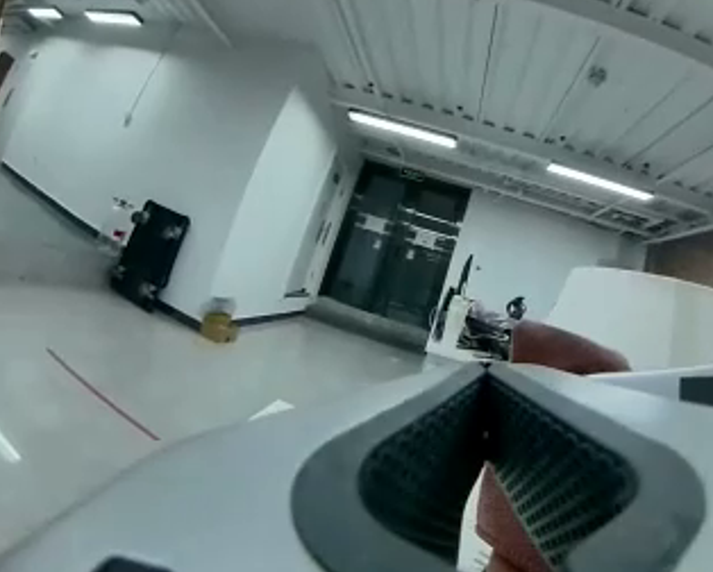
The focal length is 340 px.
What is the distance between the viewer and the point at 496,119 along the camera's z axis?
3003 millimetres

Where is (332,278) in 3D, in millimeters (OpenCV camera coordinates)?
(-355, -114, 5325)

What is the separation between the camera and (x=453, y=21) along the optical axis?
1.91 metres

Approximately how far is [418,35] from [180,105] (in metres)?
2.48

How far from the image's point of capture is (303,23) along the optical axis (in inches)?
102.44

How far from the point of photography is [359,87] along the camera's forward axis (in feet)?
11.26

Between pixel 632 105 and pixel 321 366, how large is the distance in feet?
11.76

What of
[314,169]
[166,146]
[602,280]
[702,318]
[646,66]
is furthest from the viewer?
[314,169]

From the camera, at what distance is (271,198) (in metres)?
3.42

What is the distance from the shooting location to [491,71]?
228.3cm

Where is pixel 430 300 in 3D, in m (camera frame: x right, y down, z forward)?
(1.040, 0.233, 4.961)

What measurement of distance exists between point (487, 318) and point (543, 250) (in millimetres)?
3210

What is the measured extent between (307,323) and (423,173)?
2651 mm

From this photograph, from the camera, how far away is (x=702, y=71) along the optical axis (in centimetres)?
103.2

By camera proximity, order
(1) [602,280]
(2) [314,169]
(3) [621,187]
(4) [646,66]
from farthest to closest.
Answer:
(2) [314,169]
(3) [621,187]
(4) [646,66]
(1) [602,280]

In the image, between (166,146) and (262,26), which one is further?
(166,146)

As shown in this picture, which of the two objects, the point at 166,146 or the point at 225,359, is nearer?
the point at 225,359

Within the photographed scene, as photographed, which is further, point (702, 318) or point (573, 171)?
point (573, 171)

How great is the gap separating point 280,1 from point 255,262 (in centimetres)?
240.5

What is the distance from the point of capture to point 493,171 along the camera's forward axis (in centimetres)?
396.8

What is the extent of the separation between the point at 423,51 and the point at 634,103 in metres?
1.85

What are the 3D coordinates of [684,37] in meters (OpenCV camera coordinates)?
(1.796, -1.383, 0.994)

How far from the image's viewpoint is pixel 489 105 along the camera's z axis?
2.80 meters
